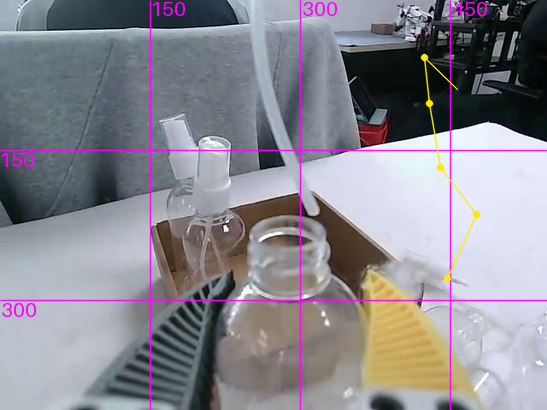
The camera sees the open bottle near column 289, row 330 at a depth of 3.8 inches.
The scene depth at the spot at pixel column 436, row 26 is 71.2 inches.
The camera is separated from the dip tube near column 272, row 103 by 20.4 inches.
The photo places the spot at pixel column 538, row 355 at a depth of 10.2 inches.
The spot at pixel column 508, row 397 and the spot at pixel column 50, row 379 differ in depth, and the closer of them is the spot at pixel column 508, row 397.
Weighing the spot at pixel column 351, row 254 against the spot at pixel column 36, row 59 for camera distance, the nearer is the spot at pixel column 351, row 254.
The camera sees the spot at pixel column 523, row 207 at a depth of 17.4 inches.
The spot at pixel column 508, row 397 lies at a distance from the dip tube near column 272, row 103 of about 16.1 inches.
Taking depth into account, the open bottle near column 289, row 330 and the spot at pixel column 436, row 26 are 81.3 inches apart.
